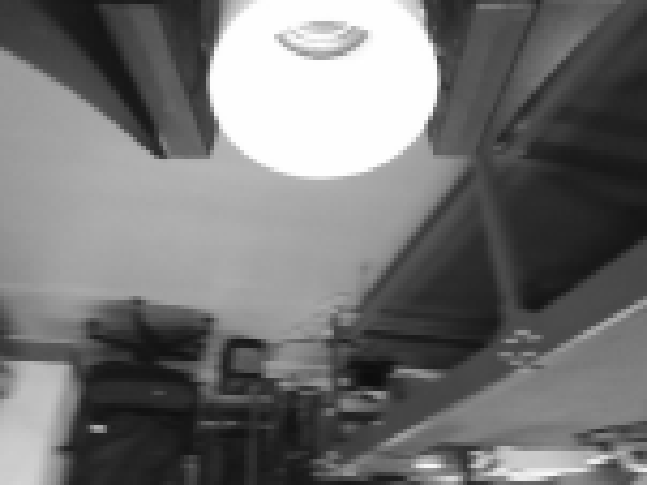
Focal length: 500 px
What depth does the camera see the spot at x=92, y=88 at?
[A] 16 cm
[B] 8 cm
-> [B] 8 cm
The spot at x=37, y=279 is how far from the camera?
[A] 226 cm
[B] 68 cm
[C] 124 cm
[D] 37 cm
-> [A] 226 cm
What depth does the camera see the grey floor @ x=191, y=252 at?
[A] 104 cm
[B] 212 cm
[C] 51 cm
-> [B] 212 cm
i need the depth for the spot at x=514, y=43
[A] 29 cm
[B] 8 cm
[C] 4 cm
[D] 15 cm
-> [B] 8 cm
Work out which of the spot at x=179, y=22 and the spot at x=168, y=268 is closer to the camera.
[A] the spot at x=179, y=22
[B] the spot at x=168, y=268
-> [A] the spot at x=179, y=22
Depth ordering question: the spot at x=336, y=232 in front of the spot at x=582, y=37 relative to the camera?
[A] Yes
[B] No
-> [B] No
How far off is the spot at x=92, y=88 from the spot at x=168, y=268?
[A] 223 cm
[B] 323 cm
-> [A] 223 cm
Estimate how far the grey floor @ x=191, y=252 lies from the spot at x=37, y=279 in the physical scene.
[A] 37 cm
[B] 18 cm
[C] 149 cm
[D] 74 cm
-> [D] 74 cm
